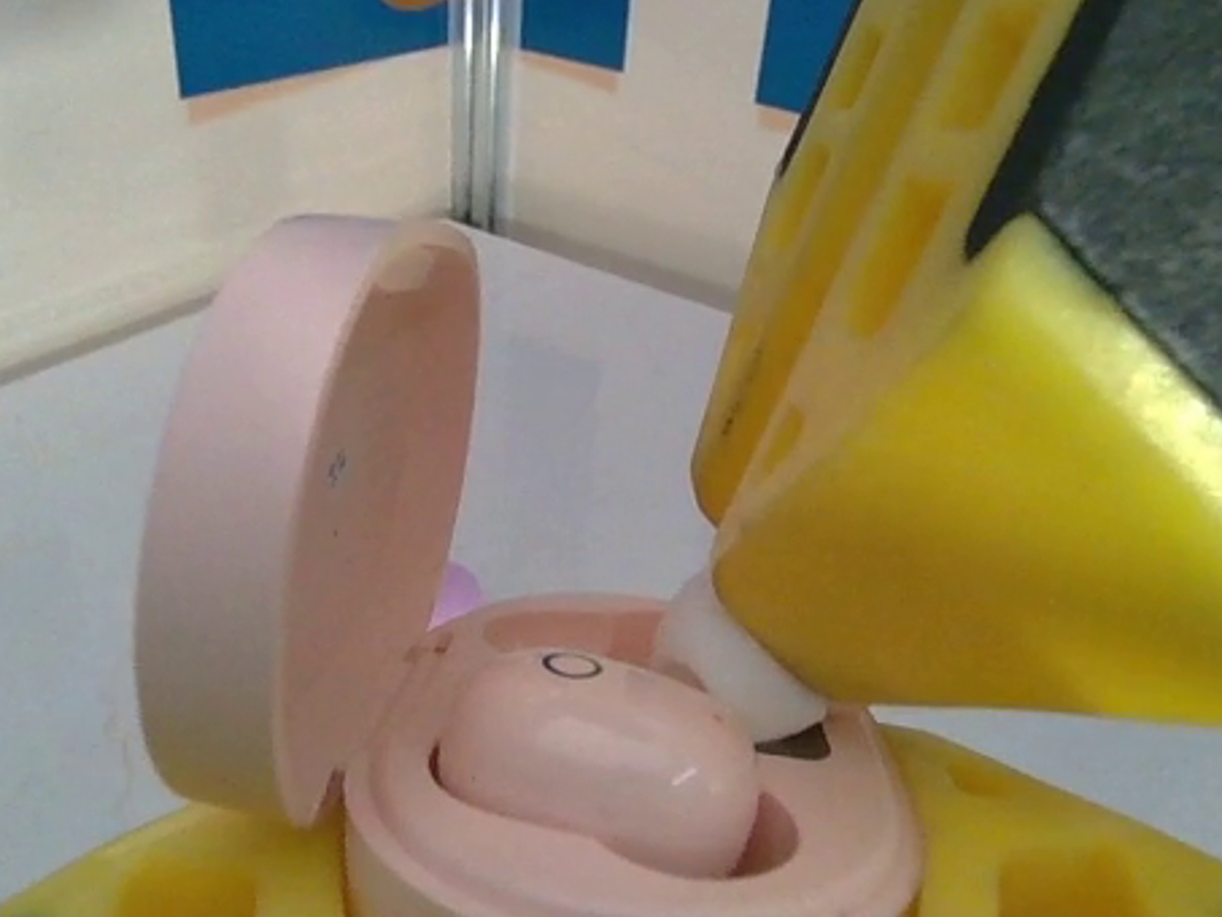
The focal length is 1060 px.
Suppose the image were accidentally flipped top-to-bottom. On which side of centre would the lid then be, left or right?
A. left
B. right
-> A
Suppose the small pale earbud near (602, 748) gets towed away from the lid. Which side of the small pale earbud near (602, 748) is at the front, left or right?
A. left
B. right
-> B
